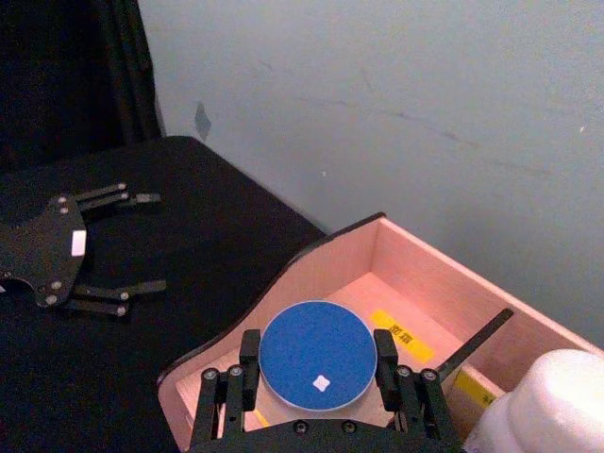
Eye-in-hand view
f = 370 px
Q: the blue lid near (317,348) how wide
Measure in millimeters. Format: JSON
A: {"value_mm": 46}
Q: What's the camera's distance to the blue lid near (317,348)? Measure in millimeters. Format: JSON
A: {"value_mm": 148}
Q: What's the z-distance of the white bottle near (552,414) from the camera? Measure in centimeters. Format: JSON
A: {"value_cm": 11.0}
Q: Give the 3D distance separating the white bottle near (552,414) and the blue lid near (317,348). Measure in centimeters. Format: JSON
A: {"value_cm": 7.9}
